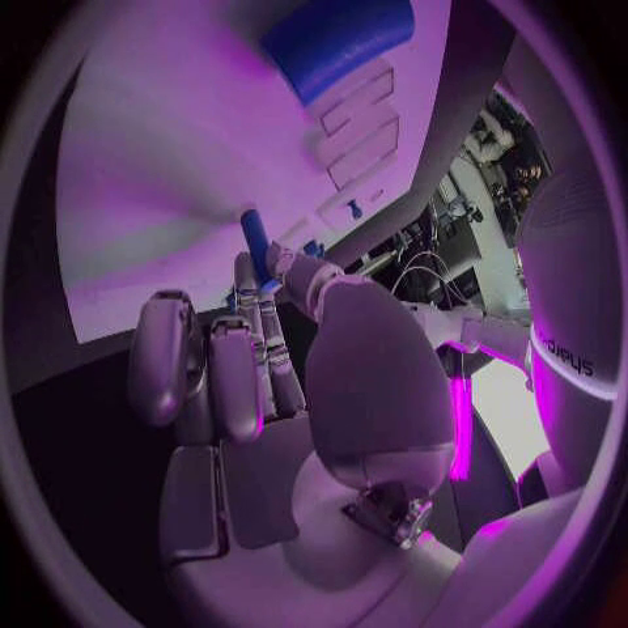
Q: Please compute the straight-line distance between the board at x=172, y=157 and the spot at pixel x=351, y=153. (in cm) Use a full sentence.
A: A string stretched from the board at x=172, y=157 to the spot at pixel x=351, y=153 would measure 12.2 centimeters.
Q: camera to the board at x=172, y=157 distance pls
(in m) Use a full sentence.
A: Looking through the camera, the board at x=172, y=157 is about 0.062 meters away.
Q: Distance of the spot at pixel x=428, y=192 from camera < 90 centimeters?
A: yes
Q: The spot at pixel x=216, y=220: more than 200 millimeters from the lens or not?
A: no
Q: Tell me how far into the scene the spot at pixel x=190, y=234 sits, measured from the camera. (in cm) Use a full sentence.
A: The distance from the camera to the spot at pixel x=190, y=234 is 11.8 centimeters.
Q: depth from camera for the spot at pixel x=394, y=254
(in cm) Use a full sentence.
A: The distance between the lens and the spot at pixel x=394, y=254 is 151.3 centimeters.
